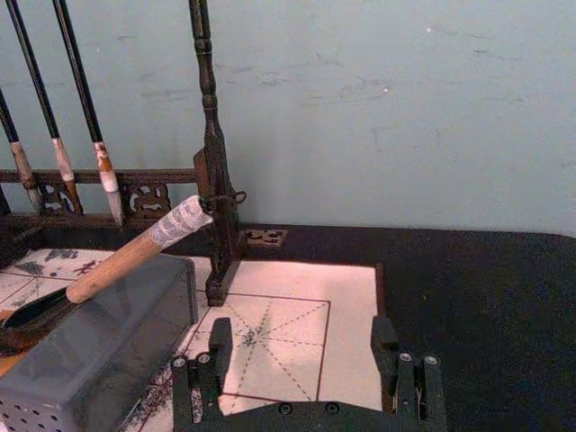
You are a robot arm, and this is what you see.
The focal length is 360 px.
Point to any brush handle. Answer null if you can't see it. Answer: 127,259
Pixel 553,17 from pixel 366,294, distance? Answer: ~290mm
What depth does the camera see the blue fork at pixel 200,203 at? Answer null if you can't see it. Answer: null
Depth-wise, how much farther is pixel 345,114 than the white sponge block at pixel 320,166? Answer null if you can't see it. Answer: null
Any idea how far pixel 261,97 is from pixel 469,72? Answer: I'd say 208mm.
